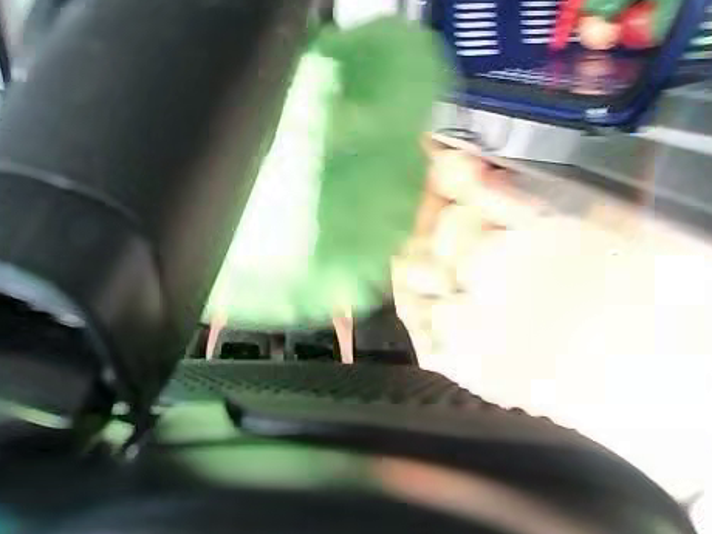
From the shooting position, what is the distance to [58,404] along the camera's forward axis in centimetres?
4.6

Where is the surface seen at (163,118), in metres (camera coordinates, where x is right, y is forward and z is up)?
(-0.023, 0.052, 0.018)

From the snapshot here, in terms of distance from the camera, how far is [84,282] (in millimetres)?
44

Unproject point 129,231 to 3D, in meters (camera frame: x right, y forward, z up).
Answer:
(-0.025, 0.047, 0.004)

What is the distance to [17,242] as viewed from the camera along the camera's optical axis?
0.042 metres

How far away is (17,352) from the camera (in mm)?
46

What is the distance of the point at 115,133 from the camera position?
0.048m

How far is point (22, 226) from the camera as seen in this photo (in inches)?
1.69

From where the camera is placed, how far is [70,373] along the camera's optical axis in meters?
0.047

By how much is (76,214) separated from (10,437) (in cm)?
2.5

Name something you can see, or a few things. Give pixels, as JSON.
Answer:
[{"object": "cabbage", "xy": [341, 186]}]

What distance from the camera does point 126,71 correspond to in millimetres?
51
